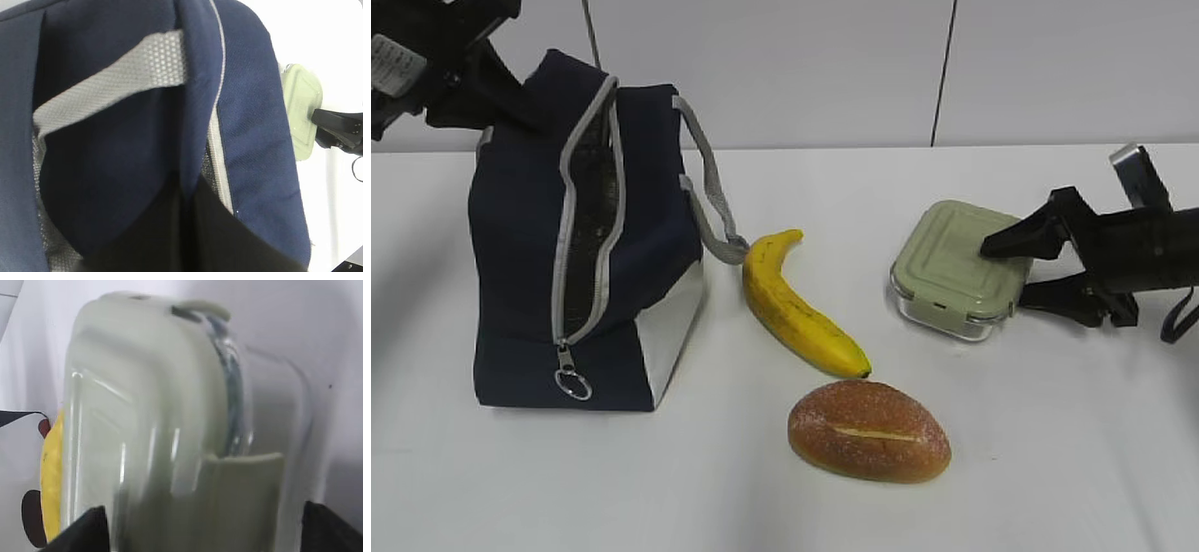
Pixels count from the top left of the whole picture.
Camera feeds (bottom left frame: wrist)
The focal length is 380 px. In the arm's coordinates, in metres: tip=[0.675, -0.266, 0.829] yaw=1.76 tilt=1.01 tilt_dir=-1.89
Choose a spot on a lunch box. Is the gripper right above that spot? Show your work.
Lunch box: pixel (175, 472)
Where the gripper would land: (203, 530)
Gap right in the picture ≈ 0.010 m, after correcting for the viewing angle (in raw pixels, the point is left of the landing spot)
Gap up in the picture ≈ 0.019 m
Picture right, in the arm's axes = (cos(yaw), sin(yaw)) = (cos(1.76), sin(1.76)) = (-0.188, 0.982)
Picture up, in the arm's axes = (-sin(yaw), cos(yaw)) = (-0.982, -0.188)
Move = gap right * picture right + gap up * picture up = 0.010 * (-0.188, 0.982) + 0.019 * (-0.982, -0.188) = (-0.021, 0.006) m
Goal = tip + move = (0.675, -0.266) + (-0.021, 0.006) = (0.654, -0.260) m
Distance to move = sqrt((-0.021)^2 + 0.006^2) = 0.022 m
Lined up (within 0.02 m)? 0.022 >= 0.02, so no
